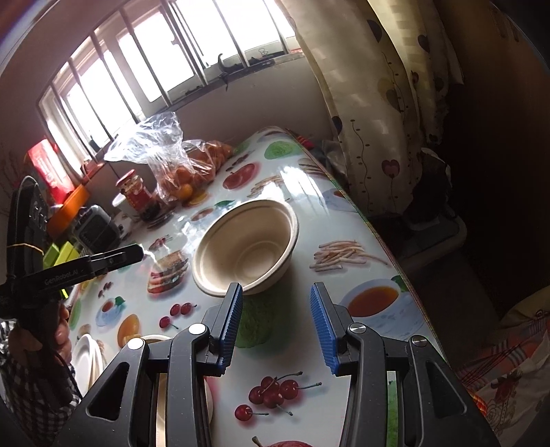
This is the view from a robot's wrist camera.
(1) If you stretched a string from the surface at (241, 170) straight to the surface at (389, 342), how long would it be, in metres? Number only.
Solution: 0.461
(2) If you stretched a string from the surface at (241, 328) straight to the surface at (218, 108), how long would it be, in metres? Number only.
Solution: 0.633
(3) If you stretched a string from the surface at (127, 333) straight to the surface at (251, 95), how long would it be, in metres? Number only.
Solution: 0.691
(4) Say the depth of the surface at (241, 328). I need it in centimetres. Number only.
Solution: 21.0
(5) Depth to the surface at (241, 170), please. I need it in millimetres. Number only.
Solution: 470
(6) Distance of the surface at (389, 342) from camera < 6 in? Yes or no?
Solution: yes
